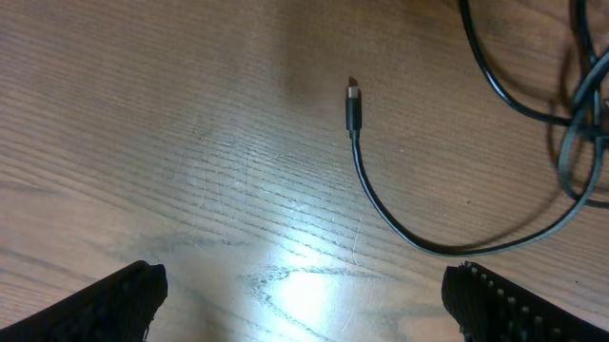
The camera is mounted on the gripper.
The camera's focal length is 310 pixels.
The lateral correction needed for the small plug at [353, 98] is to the right.
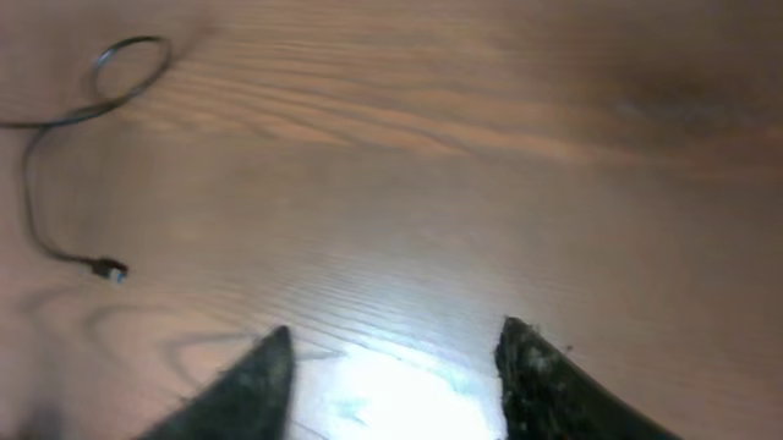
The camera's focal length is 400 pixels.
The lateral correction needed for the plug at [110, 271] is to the left.
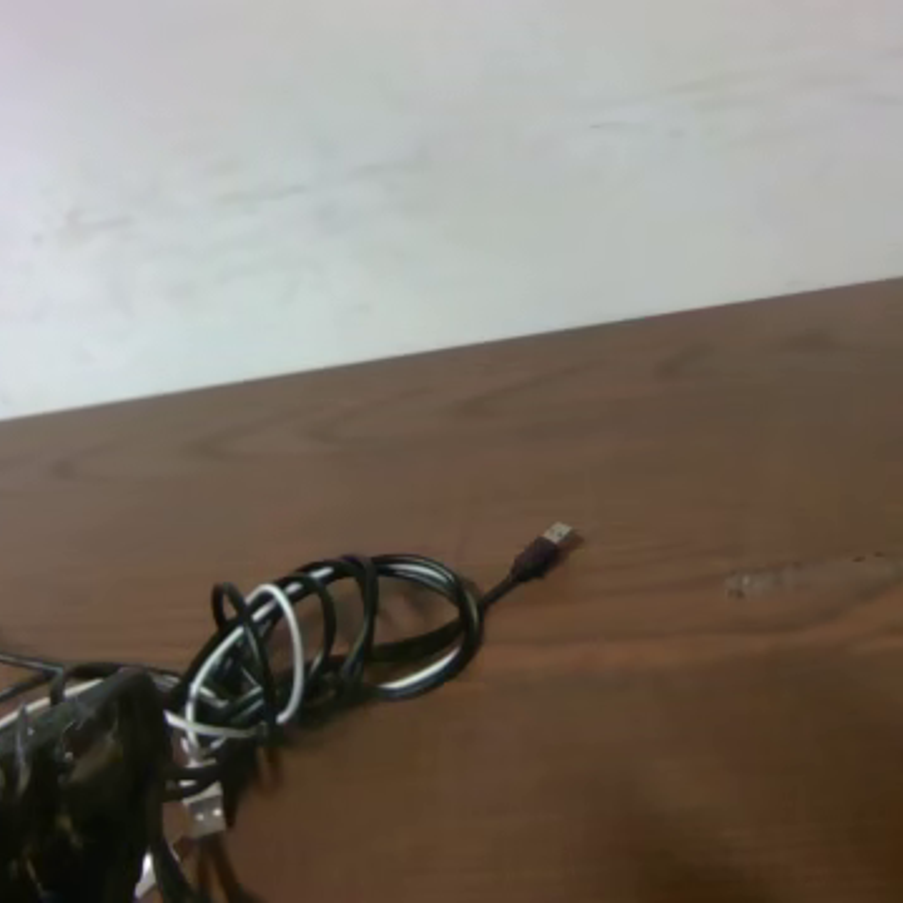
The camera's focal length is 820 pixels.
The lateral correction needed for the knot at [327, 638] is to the left.
